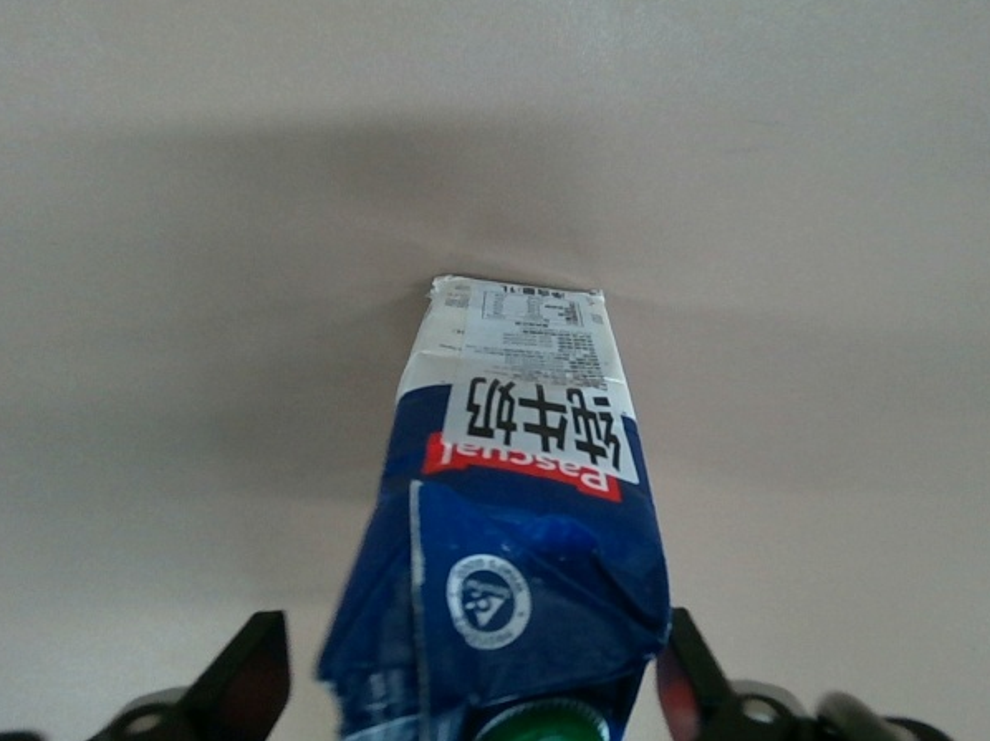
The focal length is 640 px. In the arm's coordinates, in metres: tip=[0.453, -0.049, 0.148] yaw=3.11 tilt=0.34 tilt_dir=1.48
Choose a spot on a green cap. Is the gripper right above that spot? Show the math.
Green cap: at (548, 740)
Where the gripper would land: (493, 370)
Error right in the picture ≈ 0.018 m
Error up in the picture ≈ 0.015 m (as if seen from straight overhead; perspective puts the point's pixel below the landing spot)
Picture right, in the arm's axes = (cos(yaw), sin(yaw)) = (cos(3.11), sin(3.11)) = (-1.000, 0.032)
Picture up, in the arm's axes = (-sin(yaw), cos(yaw)) = (-0.032, -1.000)
Move = error right × picture right + error up × picture up = 0.018 × (-1.000, 0.032) + 0.015 × (-0.032, -1.000) = (-0.018, -0.014) m
Goal = tip + move = (0.453, -0.049) + (-0.018, -0.014) = (0.435, -0.063) m
Length of the move = √((-0.018)² + (-0.014)²) = 0.023 m
Lined up (within 0.02 m)? 0.023 ≥ 0.02, so no
